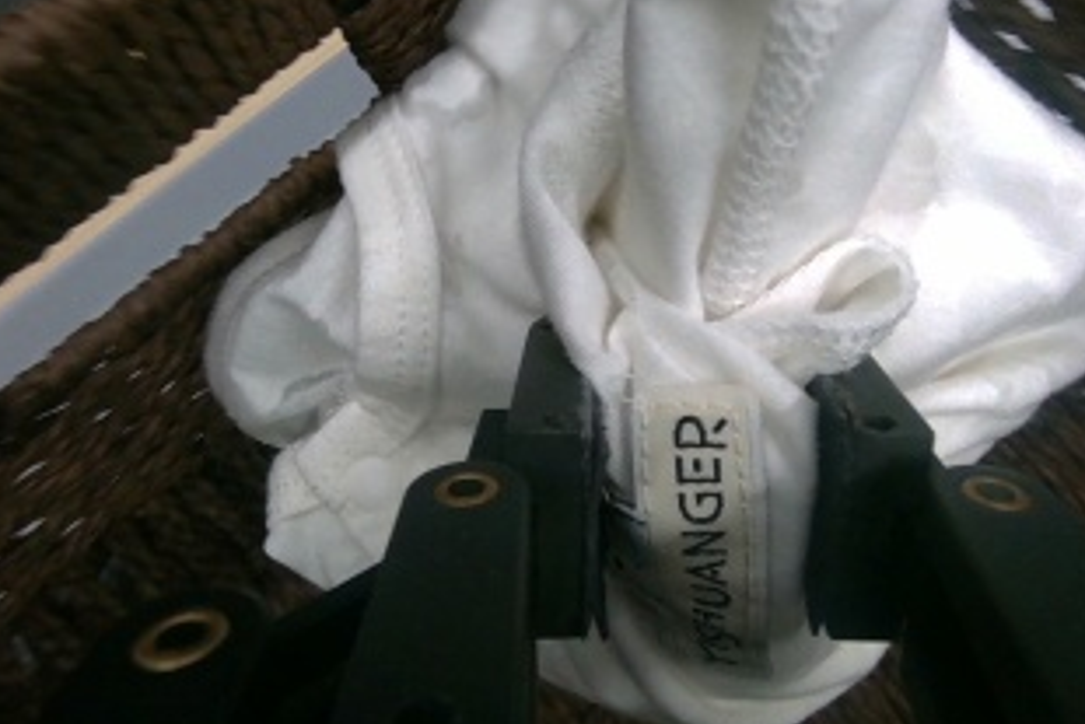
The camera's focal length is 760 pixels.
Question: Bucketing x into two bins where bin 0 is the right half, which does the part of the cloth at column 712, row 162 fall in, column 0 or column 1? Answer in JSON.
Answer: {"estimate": "column 0"}

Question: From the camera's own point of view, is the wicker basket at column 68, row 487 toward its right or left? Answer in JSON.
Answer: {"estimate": "left"}

